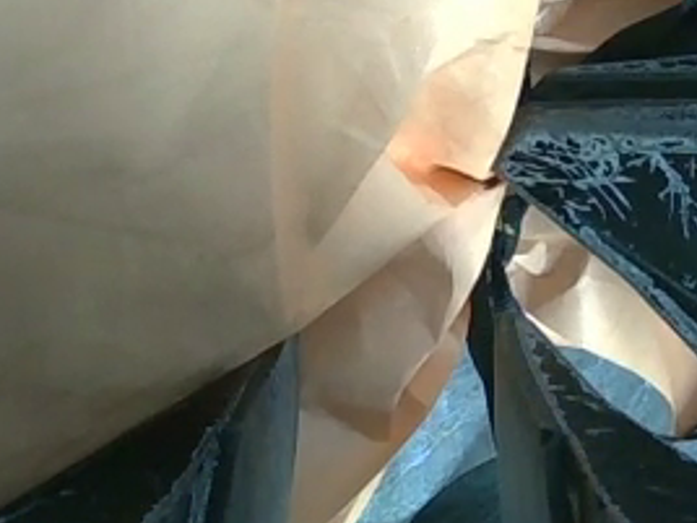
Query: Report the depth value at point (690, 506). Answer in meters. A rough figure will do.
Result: 0.08 m or so.
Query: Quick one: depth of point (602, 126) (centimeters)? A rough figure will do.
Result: It's 14 cm away.
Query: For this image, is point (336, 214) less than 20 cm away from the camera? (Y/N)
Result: Y.
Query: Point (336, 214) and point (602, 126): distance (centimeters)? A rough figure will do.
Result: Estimated: 4 cm.
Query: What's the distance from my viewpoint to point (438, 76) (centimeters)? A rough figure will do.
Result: 13 cm, roughly.
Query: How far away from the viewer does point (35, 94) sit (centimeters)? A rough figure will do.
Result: Somewhere near 9 cm.
